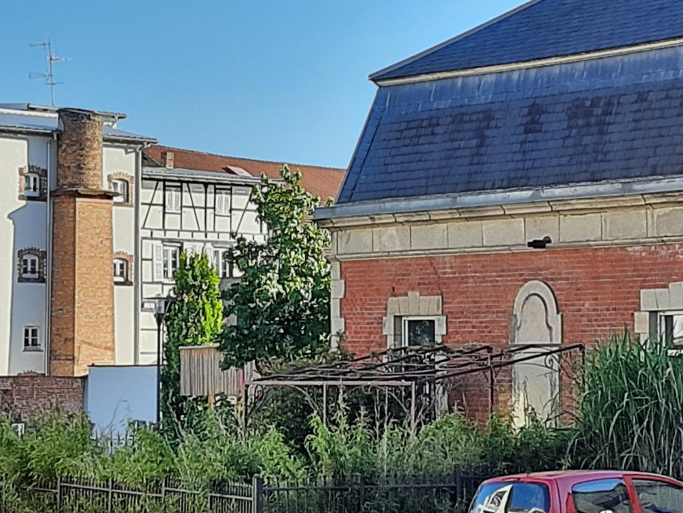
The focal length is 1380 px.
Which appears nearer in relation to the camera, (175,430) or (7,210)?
(175,430)

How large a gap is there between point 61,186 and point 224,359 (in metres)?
32.1

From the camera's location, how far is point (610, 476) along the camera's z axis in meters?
13.0

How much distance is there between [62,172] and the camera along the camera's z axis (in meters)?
57.3

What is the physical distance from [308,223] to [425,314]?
1013 centimetres

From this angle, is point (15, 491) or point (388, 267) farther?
point (388, 267)

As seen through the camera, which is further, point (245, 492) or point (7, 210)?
point (7, 210)

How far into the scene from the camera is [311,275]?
30.4 meters

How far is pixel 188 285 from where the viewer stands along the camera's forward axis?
58.8 metres

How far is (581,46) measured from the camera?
845 inches

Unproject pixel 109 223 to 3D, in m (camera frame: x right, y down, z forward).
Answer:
(-9.80, -1.39, 58.46)

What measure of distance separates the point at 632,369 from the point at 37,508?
7.19m

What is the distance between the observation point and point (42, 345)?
57518mm

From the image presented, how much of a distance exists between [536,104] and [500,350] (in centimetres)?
389

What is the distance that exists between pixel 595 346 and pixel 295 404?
4343mm

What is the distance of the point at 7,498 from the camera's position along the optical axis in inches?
657

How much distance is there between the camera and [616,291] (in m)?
20.1

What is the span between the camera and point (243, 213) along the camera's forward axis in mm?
72187

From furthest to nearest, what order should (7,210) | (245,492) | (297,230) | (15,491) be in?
1. (7,210)
2. (297,230)
3. (15,491)
4. (245,492)

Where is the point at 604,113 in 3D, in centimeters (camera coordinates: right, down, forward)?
(393, -214, 2067)

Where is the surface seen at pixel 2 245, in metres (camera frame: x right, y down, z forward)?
(-13.87, -0.45, 56.73)

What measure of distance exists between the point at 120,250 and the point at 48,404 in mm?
9477

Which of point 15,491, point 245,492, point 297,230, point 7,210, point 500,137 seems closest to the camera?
point 245,492
